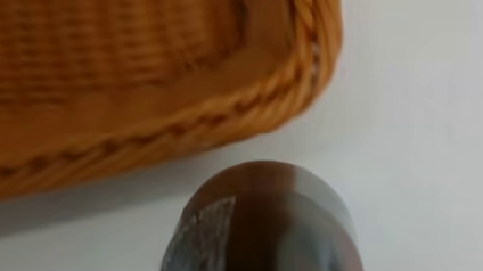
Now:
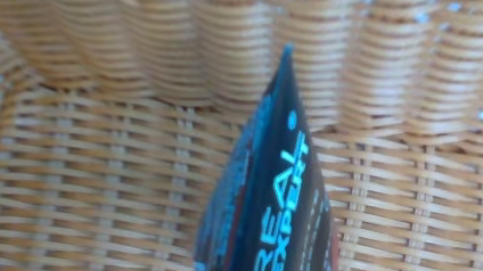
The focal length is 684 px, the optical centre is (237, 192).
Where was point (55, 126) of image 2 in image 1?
out of view
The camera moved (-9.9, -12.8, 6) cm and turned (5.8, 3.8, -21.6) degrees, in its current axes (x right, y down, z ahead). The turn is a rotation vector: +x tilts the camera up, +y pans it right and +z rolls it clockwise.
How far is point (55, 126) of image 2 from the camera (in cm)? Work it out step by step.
Match in image 1: out of view, so can't triangulate
Depth ≈ 27.1 cm
